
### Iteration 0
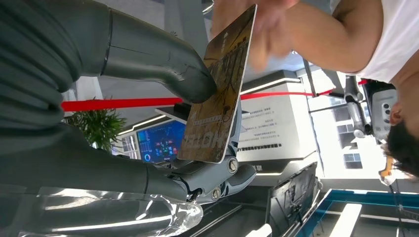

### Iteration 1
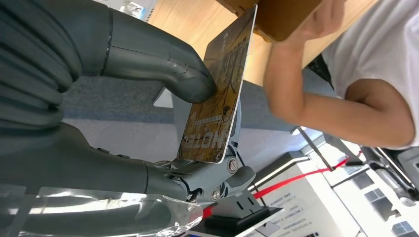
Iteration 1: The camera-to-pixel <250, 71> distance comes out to 0.4m.
